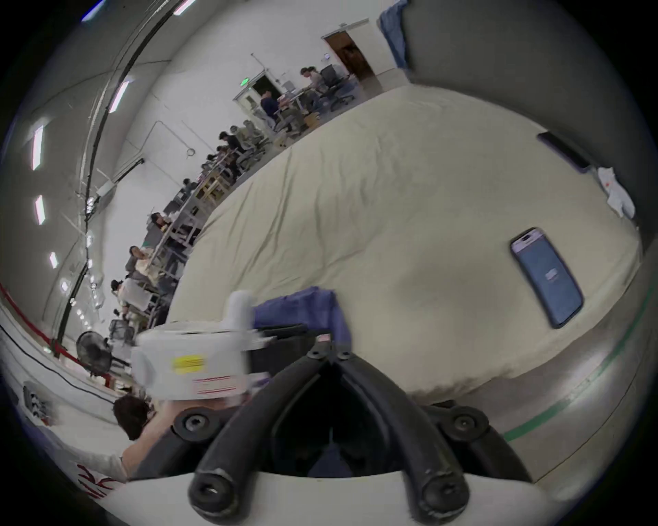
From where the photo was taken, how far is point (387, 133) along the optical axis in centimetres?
58.0

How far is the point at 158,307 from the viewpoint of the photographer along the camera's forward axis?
1.635m

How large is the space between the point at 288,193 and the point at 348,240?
429 mm

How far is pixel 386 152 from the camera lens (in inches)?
20.38

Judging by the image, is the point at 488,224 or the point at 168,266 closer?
the point at 488,224

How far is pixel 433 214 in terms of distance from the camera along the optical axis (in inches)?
13.05

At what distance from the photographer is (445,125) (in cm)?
43.9

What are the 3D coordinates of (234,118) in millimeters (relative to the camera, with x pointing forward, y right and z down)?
(5062, -3317, -5069)

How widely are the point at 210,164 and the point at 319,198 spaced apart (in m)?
6.452

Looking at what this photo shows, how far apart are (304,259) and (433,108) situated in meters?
0.748

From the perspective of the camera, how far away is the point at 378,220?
40.0 cm

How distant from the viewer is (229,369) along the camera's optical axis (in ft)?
0.464

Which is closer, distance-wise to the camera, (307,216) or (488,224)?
(488,224)

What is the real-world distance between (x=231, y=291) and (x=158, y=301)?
209.4 centimetres

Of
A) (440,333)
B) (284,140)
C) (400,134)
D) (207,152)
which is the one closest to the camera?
(440,333)

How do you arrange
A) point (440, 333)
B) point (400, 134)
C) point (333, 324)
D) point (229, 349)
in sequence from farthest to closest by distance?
1. point (400, 134)
2. point (333, 324)
3. point (440, 333)
4. point (229, 349)

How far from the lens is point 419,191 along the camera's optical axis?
37.5 centimetres

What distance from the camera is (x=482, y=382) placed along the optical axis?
0.543 feet

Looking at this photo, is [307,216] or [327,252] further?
[307,216]

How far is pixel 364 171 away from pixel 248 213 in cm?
60.3

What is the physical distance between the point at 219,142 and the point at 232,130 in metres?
2.646

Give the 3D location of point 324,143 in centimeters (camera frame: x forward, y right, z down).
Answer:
(84.3, -2.3, -58.8)

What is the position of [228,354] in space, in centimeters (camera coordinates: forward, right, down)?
(14.6, -8.9, 8.0)
